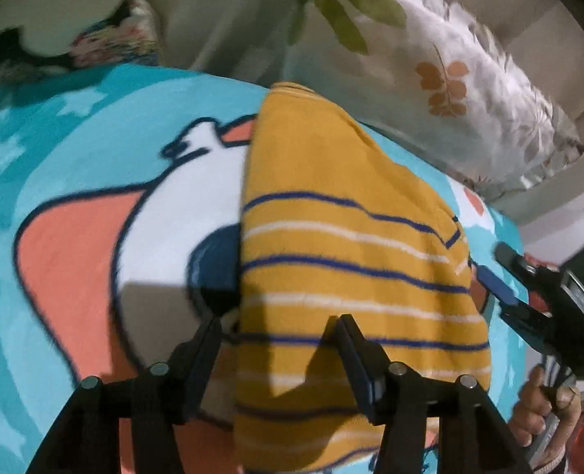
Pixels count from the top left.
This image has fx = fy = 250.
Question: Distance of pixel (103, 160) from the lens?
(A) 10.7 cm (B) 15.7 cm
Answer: (B) 15.7 cm

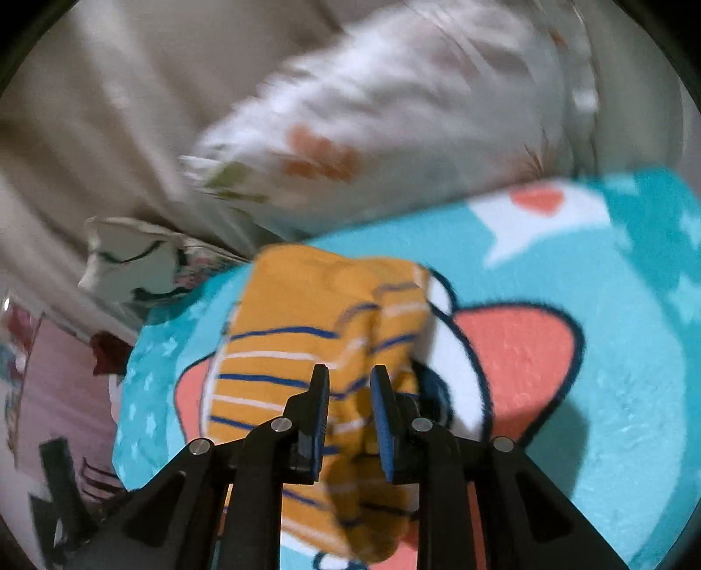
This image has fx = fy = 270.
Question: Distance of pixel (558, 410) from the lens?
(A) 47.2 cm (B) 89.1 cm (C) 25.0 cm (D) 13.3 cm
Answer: (D) 13.3 cm

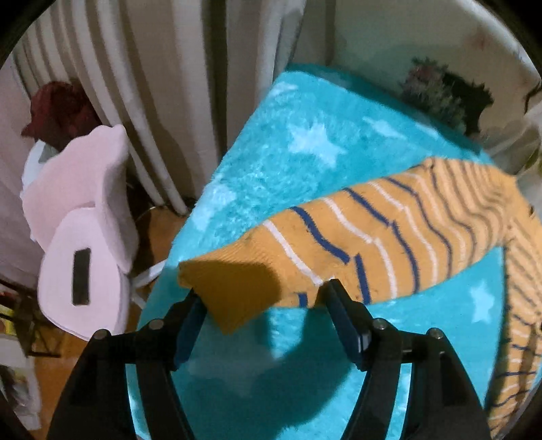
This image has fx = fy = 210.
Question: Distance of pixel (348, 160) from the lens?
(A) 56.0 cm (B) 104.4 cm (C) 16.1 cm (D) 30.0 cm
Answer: (C) 16.1 cm

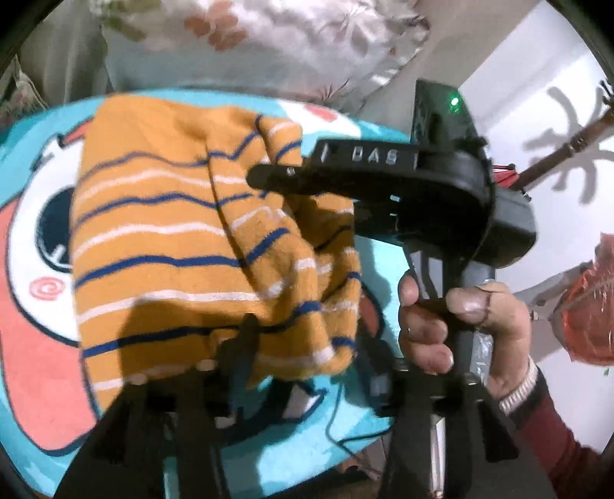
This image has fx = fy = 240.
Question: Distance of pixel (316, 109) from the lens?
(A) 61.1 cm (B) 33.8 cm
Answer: (B) 33.8 cm

